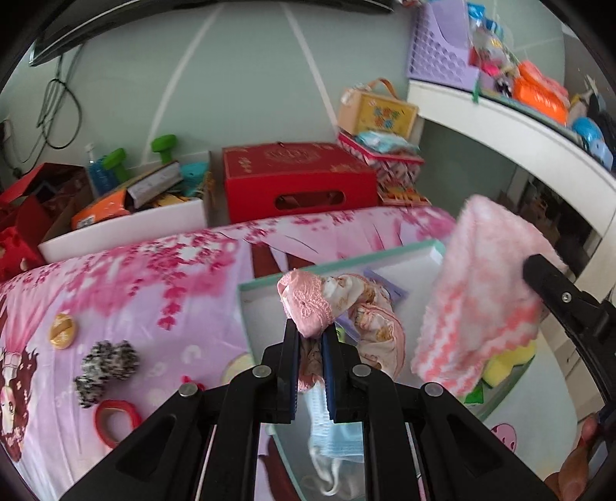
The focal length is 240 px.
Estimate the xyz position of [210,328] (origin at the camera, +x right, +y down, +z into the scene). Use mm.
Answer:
(-103, 68, 231)

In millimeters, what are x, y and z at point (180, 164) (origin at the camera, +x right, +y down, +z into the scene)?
(-347, -276, 543)

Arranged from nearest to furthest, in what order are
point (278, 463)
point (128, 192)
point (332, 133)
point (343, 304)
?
point (343, 304) → point (278, 463) → point (128, 192) → point (332, 133)

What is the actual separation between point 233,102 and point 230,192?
313mm

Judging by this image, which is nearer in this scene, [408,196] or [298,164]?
[298,164]

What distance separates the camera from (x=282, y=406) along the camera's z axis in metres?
0.064

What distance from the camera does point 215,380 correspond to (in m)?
0.190

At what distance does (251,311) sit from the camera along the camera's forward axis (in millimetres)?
251

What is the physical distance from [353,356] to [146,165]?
27.79 inches

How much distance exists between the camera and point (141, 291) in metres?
0.251

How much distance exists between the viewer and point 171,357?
0.199m

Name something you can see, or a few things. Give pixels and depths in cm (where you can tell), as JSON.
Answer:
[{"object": "blue face mask", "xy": [335, 431], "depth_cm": 13.3}, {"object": "red box", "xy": [297, 177], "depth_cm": 44.0}, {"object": "red tape ring", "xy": [116, 420]}, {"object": "pink lace cloth", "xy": [305, 304]}, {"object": "black-and-white pompom scrunchie", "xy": [104, 366]}, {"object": "pink floral bedsheet", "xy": [153, 278], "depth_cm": 27.0}]

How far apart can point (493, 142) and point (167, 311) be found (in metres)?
0.678

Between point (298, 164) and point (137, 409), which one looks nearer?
point (137, 409)

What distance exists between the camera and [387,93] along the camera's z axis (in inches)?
21.55

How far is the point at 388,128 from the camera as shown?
22.61 inches

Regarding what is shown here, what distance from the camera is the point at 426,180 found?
88.4 cm

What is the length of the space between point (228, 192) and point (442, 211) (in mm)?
447
